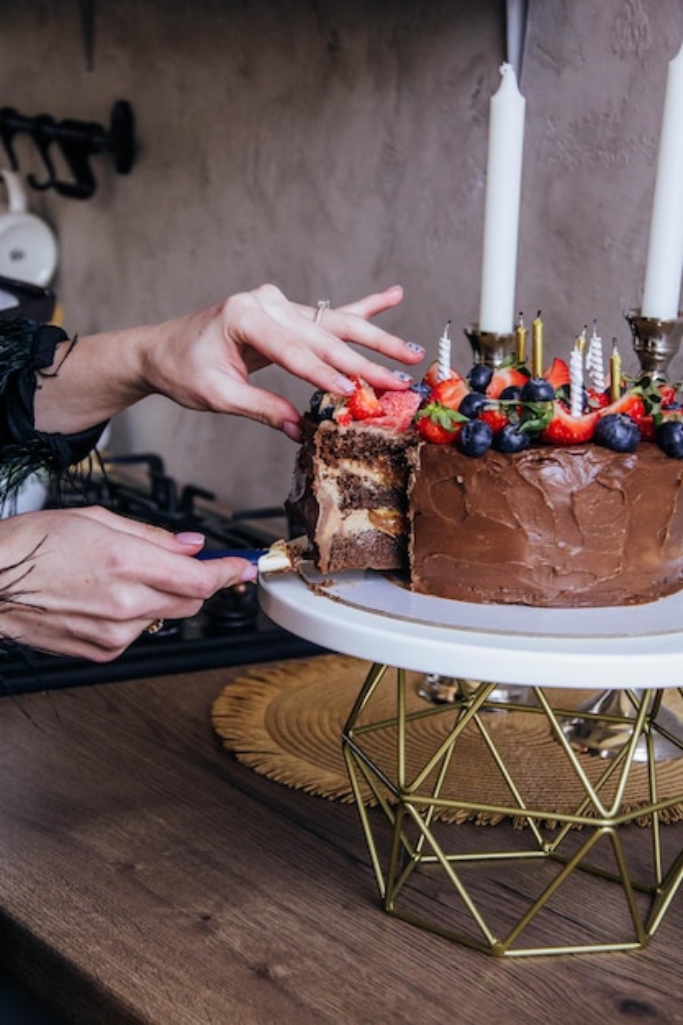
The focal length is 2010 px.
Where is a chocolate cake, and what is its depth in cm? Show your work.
Position in the image: (352, 496)
Endpoints: (344, 428), (362, 568)
Size in the image = √((362 - 344)² + (568 - 428)²) = 141 px
Physical size ≈ 9.8 cm
Distance = focal length × physical size / size in the image = 2010 × 9.8 / 141 = 139.7 cm
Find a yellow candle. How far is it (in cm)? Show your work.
Position in the image: (538, 346)
Endpoints: (536, 375), (539, 310)
Size in the image = √((539 - 536)² + (375 - 310)²) = 65 px
Physical size ≈ 4.5 cm
Distance = focal length × physical size / size in the image = 2010 × 4.5 / 65 = 139.2 cm
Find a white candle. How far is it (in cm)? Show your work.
Position in the image: (502, 205)
Endpoints: (495, 333), (508, 64)
Size in the image = √((508 - 495)² + (333 - 64)²) = 269 px
Physical size ≈ 20.9 cm
Distance = focal length × physical size / size in the image = 2010 × 20.9 / 269 = 156.2 cm
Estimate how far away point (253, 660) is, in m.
1.78
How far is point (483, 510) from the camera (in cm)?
131.0
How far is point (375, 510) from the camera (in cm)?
140.0
